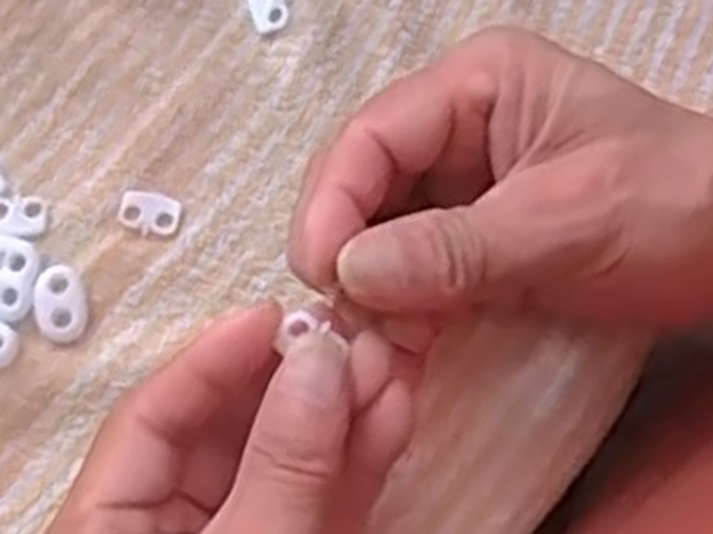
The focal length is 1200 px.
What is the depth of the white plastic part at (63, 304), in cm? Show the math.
Endpoints: (60, 263), (60, 345)
Actual size ≈ 2.4 cm
Size in the image = 345 − 263 = 82 px
Distance from the camera = focal length × actual size / size in the image = 1200 × 2.4 / 82 = 35.1 cm
